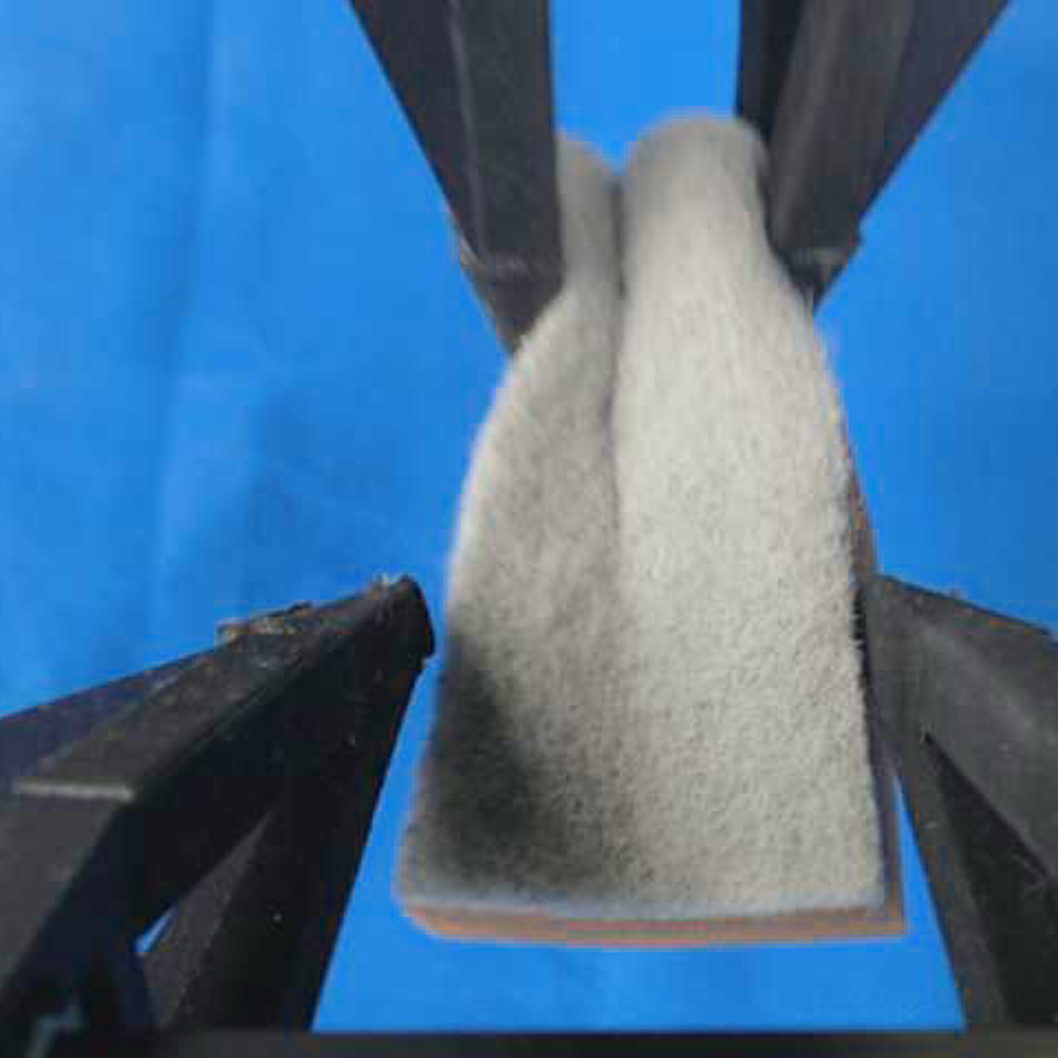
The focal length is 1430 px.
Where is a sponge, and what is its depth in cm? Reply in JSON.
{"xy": [655, 770], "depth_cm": 15.1}
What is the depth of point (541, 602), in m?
0.162
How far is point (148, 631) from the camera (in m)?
0.315
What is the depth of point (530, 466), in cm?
17.4
